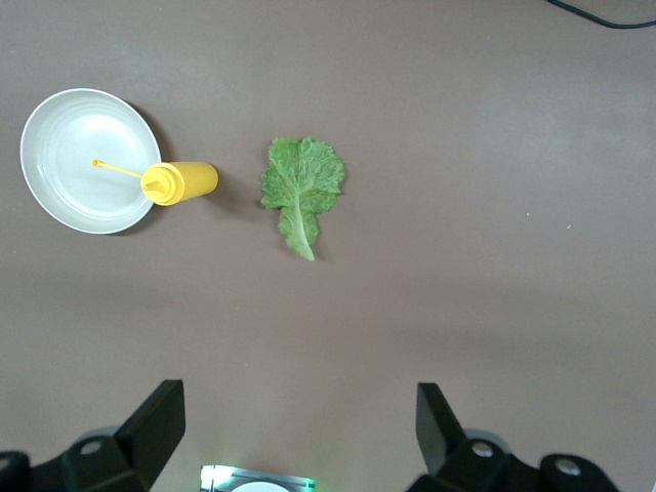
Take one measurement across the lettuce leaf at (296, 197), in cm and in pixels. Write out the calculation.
True span ≈ 14.1 cm
Endpoints: (285, 235), (314, 140)
Span in the image = √((314 - 285)² + (235 - 140)²) = 99 px
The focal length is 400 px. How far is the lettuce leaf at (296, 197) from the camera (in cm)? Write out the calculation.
Distance from the camera = focal length · true span / span in the image = 400 · 14.1 / 99 = 57.0 cm
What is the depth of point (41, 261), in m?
0.608
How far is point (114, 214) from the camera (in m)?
0.583
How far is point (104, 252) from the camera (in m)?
0.603
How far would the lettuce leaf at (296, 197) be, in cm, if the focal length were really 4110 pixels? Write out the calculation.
Distance from the camera = focal length · true span / span in the image = 4110 · 14.1 / 99 = 585.4 cm
